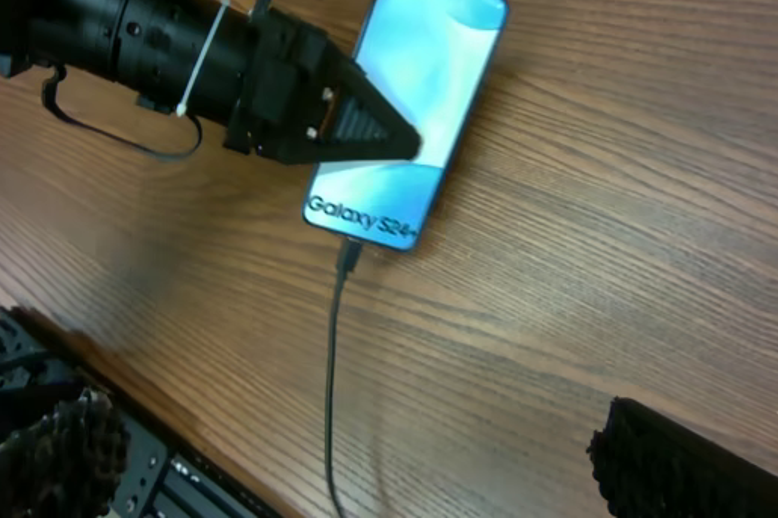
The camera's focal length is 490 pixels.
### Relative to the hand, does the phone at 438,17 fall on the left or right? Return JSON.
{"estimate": "right"}

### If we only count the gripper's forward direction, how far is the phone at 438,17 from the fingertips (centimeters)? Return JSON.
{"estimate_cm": 23.3}

